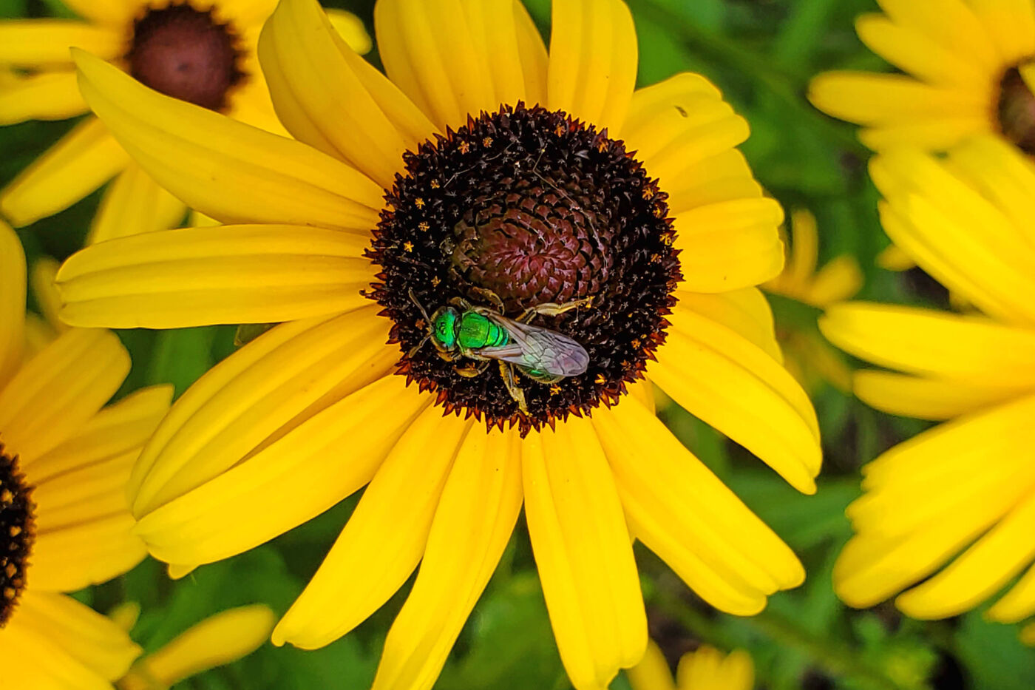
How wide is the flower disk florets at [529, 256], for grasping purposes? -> 0.020 m
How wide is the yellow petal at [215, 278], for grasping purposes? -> 0.006 m
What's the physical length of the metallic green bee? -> 0.011 m
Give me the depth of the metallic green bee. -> 0.097 m
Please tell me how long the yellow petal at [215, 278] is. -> 0.020 m
